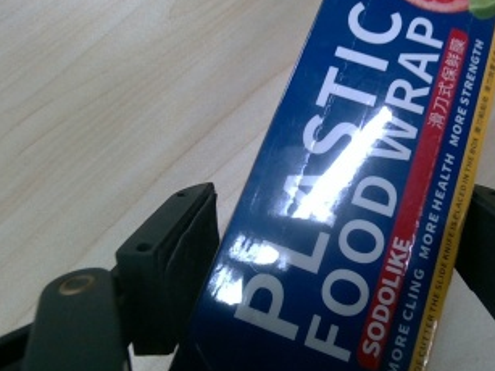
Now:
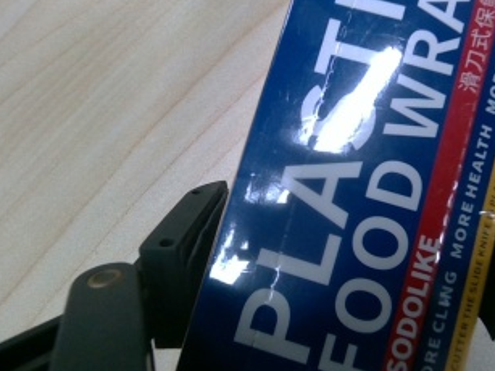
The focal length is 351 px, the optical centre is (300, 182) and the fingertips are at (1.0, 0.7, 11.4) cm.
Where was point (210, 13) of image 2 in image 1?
[233, 66]
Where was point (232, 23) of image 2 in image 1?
[252, 75]
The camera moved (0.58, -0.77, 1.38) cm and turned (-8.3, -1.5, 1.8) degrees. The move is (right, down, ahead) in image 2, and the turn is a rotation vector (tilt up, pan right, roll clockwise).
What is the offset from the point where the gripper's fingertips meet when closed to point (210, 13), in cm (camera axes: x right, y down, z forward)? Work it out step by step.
Same point in image 1: (233, 66)
Lens distortion: small
Without the rotation = (233, 66) rotated by (8.3, 1.5, -1.8) degrees = (234, 9)
Shift in x = 234 - 210 = 24 px
Pixels from centre = 234 - 300 = -66 px
Depth = (focal length * move right - pixels from centre * move ahead) / shift = (351 * 0.58 - (-66) * 1.38) / 24 = (203.58 - (-91.08)) / 24 = 294.66 / 24 = 12.3 cm
Right of the camera = (x - centre x) * depth / focal length = (210 - 300) * 12.3 / 351 = -3.2 cm
Down from the camera = (y - centre y) * depth / focal length = (13 - 182) * 12.3 / 351 = -5.9 cm
Offset = (right, down, depth) - fingertips = (-3.2, -5.9, 12.3) - (1.0, 0.7, 11.4) = (-4.2, -6.6, 0.9) cm
Is that point where the fingertips would close? no
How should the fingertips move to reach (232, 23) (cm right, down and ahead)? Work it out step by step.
Same point in image 1: (252, 75)
Lens distortion: small
Without the rotation = (252, 75) rotated by (8.3, 1.5, -1.8) degrees = (255, 18)
Shift in x = 255 - 232 = 23 px
Pixels from centre = 255 - 300 = -45 px
Depth = (focal length * move right - pixels from centre * move ahead) / shift = (351 * 0.58 - (-45) * 1.38) / 23 = (203.58 - (-62.1)) / 23 = 265.68 / 23 = 11.6 cm
Right of the camera = (x - centre x) * depth / focal length = (232 - 300) * 11.6 / 351 = -2.2 cm
Down from the camera = (y - centre y) * depth / focal length = (23 - 182) * 11.6 / 351 = -5.3 cm
Offset = (right, down, depth) - fingertips = (-2.2, -5.3, 11.6) - (1.0, 0.7, 11.4) = (-3.2, -6.0, 0.2) cm
Is that point where the fingertips would close? no
